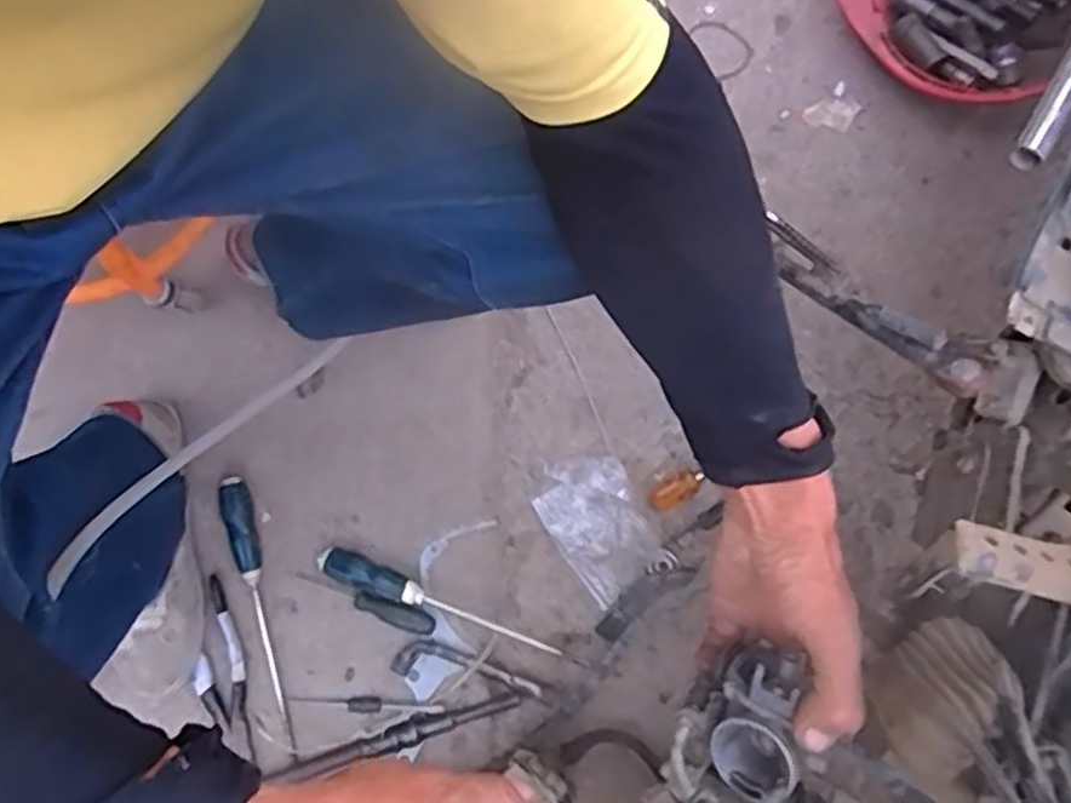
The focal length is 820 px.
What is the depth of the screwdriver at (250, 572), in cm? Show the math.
Edges: (236, 476), (291, 754)
Real span across the line of sight ~ 27.3 cm
Span in the image = sqrt((291 - 236)**2 + (754 - 476)**2) = 283 px
Distance = focal length * real span / span in the image = 820 * 27.3 / 283 = 79.1 cm
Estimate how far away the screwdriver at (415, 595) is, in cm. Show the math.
Edges: (317, 558), (581, 662)
Real span across the line of sight ~ 26.9 cm
Span in the image = sqrt((581 - 317)**2 + (662 - 558)**2) = 284 px
Distance = focal length * real span / span in the image = 820 * 26.9 / 284 = 77.7 cm
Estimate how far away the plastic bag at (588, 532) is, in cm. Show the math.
Edges: (558, 463), (630, 585)
Real span across the line of sight ~ 14.0 cm
Span in the image = sqrt((630 - 558)**2 + (585 - 463)**2) = 142 px
Distance = focal length * real span / span in the image = 820 * 14.0 / 142 = 80.8 cm
